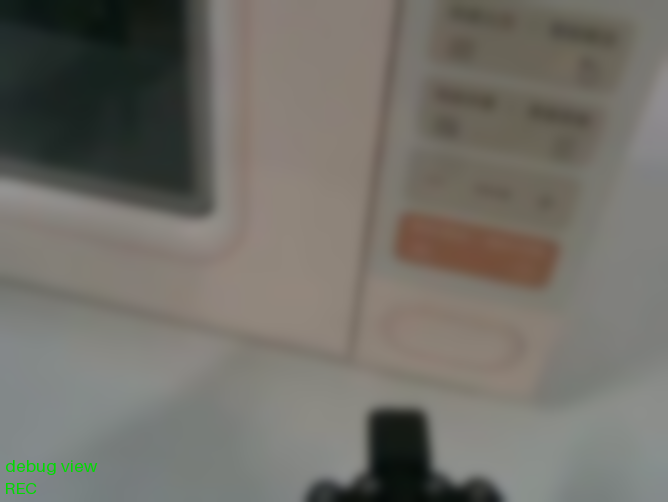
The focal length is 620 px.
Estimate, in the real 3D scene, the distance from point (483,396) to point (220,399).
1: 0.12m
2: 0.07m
1
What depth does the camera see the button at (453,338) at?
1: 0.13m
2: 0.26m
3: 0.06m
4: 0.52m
2
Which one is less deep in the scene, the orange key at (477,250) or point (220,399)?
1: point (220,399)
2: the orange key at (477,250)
2
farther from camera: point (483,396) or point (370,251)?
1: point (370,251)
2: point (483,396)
2
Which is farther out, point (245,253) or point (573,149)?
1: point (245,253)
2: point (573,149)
1
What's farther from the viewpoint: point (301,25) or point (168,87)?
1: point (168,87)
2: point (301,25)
1
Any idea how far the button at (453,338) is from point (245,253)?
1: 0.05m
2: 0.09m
2
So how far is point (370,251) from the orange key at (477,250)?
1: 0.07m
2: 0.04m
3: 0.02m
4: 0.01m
2
